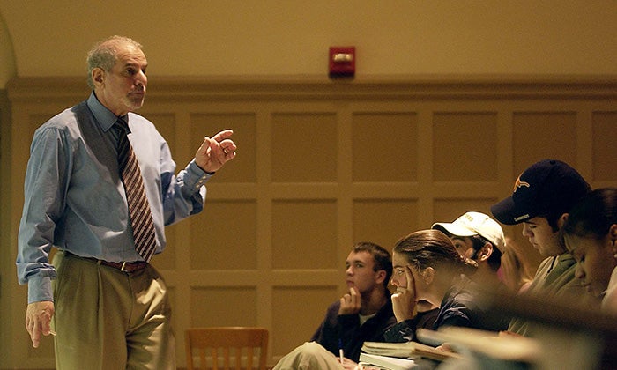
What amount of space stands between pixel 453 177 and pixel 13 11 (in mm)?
2788

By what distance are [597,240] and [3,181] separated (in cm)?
698

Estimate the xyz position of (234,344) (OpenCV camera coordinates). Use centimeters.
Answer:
(-31, 67, 697)

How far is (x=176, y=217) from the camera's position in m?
6.03

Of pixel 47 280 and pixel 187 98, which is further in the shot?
pixel 187 98

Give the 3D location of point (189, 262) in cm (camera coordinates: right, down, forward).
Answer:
(-70, 46, 991)

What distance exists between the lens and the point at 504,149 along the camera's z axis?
1000 centimetres

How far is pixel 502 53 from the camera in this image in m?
9.98

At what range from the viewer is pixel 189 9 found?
9.92 m

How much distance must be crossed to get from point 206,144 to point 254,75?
13.8 feet

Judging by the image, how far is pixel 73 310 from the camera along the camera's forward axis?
5219 millimetres

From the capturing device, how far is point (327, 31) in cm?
988

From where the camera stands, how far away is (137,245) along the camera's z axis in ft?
17.4

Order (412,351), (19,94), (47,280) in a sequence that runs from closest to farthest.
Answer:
1. (412,351)
2. (47,280)
3. (19,94)

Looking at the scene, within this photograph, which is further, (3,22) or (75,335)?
(3,22)

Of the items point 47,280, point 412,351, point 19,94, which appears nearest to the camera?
point 412,351

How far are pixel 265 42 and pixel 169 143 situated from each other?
826 mm

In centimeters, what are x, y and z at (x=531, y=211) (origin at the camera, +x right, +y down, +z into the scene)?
(62, 7, 462)

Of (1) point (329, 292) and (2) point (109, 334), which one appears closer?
(2) point (109, 334)

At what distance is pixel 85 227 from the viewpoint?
524 centimetres

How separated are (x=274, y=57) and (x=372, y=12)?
25.1 inches

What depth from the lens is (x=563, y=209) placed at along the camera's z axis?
4.60 m

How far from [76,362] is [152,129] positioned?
1.10m
